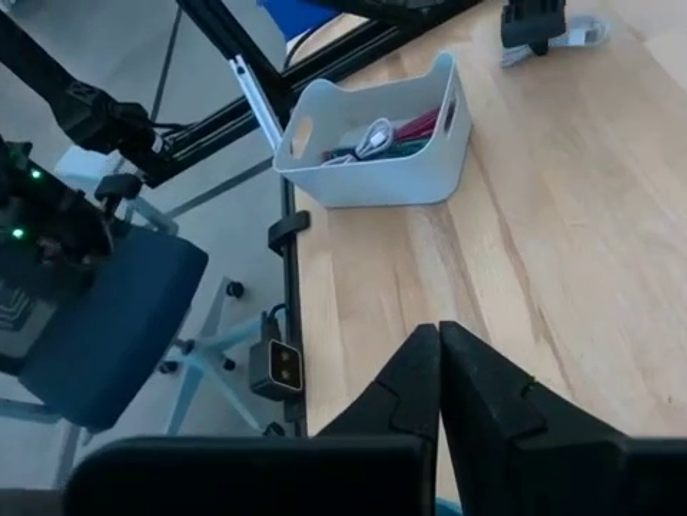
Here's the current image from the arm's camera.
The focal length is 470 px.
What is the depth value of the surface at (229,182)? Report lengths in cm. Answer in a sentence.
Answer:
The surface at (229,182) is at a depth of 230.6 cm.
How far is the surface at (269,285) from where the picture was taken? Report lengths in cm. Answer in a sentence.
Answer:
Relative to the camera, the surface at (269,285) sits at a depth of 179.3 cm.
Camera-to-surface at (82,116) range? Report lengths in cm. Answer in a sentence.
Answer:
In camera coordinates, the surface at (82,116) has a depth of 69.4 cm.
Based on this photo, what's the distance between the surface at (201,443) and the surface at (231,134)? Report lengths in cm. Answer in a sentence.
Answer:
Taking depth into account, the surface at (201,443) and the surface at (231,134) are 75.3 cm apart.
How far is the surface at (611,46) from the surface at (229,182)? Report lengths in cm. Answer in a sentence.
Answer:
The straight-line distance between the surface at (611,46) and the surface at (229,182) is 203.6 cm.
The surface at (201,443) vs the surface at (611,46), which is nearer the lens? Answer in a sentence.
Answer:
When the surface at (201,443) and the surface at (611,46) are compared by distance to the camera, the closer is the surface at (201,443).
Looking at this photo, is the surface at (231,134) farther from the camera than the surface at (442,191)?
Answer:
Yep.
